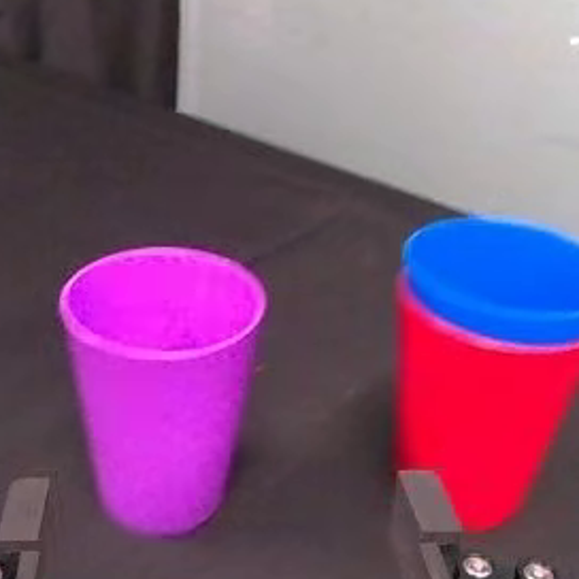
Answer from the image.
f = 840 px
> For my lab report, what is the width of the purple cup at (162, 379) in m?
Probably around 0.055m.
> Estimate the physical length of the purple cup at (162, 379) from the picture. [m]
Somewhere around 0.095m.
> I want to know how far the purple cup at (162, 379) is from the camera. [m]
About 0.241m from the camera.
